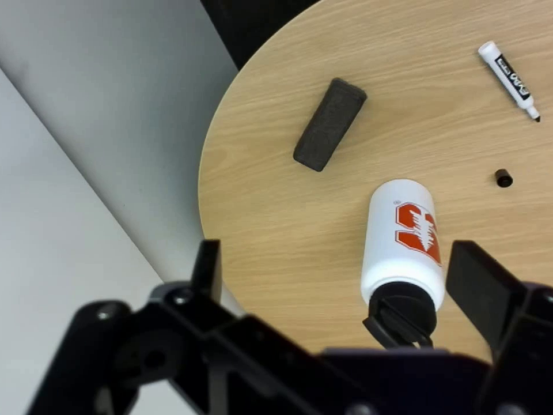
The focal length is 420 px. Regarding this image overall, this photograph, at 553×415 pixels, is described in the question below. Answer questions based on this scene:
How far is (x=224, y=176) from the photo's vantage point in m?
0.69

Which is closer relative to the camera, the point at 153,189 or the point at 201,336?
the point at 201,336

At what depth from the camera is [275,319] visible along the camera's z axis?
0.83 m

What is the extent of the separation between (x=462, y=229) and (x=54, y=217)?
0.58 meters

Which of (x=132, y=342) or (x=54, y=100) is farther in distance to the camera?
(x=54, y=100)

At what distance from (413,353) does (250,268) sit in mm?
689

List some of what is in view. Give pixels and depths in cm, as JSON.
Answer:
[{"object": "dark eraser", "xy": [330, 124], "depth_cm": 57.8}, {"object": "uncapped white marker", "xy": [510, 80], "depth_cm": 51.5}, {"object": "small black cap", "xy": [503, 178], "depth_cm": 57.2}, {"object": "bottle", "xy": [395, 236], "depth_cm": 50.5}]

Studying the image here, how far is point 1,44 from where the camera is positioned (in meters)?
0.58

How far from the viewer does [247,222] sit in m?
0.73

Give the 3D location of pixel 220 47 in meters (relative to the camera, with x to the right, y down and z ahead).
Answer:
(-0.156, -0.447, 1.176)

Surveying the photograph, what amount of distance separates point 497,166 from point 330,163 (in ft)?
0.72

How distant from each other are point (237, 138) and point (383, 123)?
0.21 meters

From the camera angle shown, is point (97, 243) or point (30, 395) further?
point (97, 243)

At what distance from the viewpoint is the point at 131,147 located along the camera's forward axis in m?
0.74

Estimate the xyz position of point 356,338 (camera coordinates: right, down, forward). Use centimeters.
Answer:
(15.0, 24.6, 80.6)

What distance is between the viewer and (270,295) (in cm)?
80.3

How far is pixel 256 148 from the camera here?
64.8 centimetres

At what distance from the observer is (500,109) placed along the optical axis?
1.787 ft
